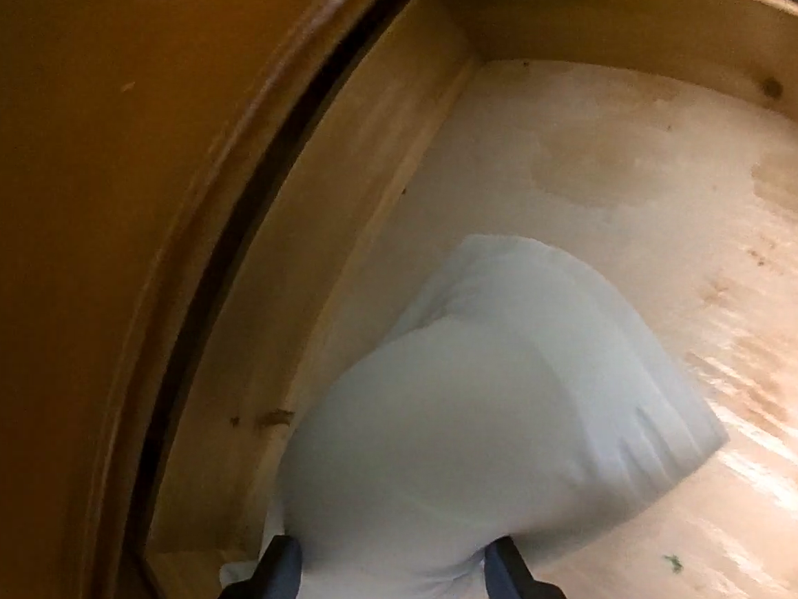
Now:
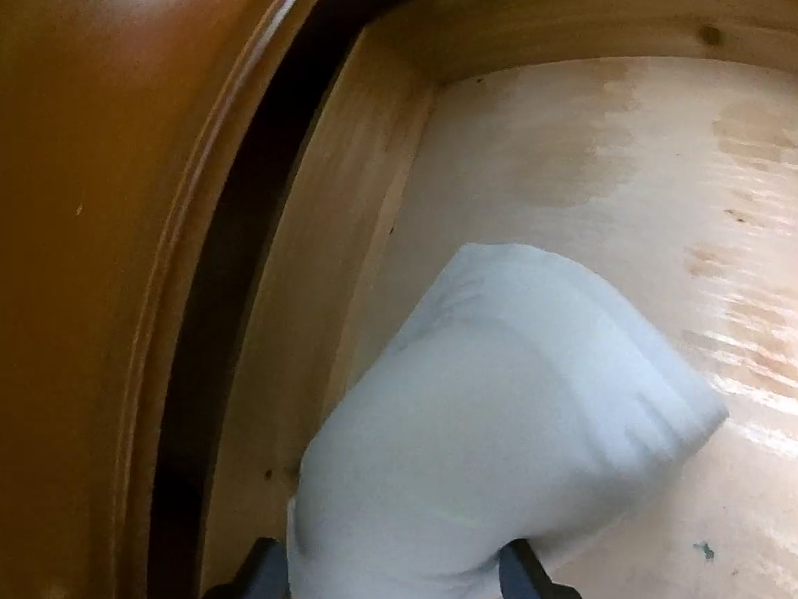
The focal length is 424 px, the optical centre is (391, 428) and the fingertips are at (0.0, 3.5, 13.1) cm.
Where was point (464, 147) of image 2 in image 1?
[494, 125]
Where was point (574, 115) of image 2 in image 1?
[616, 122]
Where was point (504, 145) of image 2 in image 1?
[537, 133]
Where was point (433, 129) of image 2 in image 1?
[466, 100]
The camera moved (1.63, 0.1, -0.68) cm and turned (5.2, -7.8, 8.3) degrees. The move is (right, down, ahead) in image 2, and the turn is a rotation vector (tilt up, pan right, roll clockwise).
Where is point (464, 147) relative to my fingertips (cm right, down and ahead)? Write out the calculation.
Same point in image 1: (494, 125)
Lens distortion: noticeable, but triangulation still works here
Without the rotation = (494, 125) rotated by (-5.2, 7.8, -8.3) degrees = (507, 155)
Parallax in x = 507 - 464 = 43 px
Pixels from centre = 507 - 391 = 116 px
Depth = (focal length · move right - pixels from centre · move ahead) / parallax = (424 · 1.63 - 116 · (-0.68)) / 43 = (691.12 - (-78.88)) / 43 = 770 / 43 = 17.9 cm
Right of the camera ≈ 3.7 cm
Down from the camera ≈ -14.3 cm
From the fingertips = (right, down, depth) - fingertips = (3.7, -14.3, 17.9) - (0.0, 3.5, 13.1) = (3.7, -17.8, 4.8) cm
If I closed now, would that point be between the fingertips? no
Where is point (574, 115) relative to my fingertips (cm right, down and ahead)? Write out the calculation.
Same point in image 1: (616, 122)
Lens distortion: noticeable, but triangulation still works here
Without the rotation = (616, 122) rotated by (-5.2, 7.8, -8.3) degrees = (632, 124)
Parallax in x = 632 - 574 = 58 px
Pixels from centre = 632 - 391 = 241 px
Depth = (focal length · move right - pixels from centre · move ahead) / parallax = (424 · 1.63 - 241 · (-0.68)) / 58 = (691.12 - (-163.88)) / 58 = 855 / 58 = 14.7 cm
Right of the camera ≈ 8.8 cm
Down from the camera ≈ -14.9 cm
From the fingertips = (right, down, depth) - fingertips = (8.8, -14.9, 14.7) - (0.0, 3.5, 13.1) = (8.8, -18.4, 1.6) cm
If I closed now, would that point be between the fingertips? no
